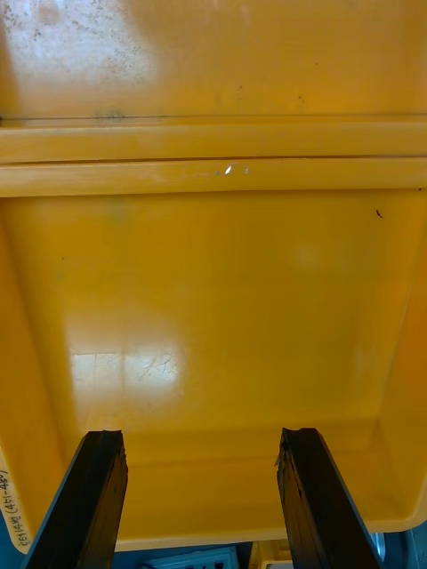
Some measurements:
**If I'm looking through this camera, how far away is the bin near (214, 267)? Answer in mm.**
I'd estimate 258 mm.

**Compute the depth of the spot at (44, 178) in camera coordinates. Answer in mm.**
It's about 168 mm away.

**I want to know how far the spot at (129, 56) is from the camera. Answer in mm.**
I'd say 202 mm.

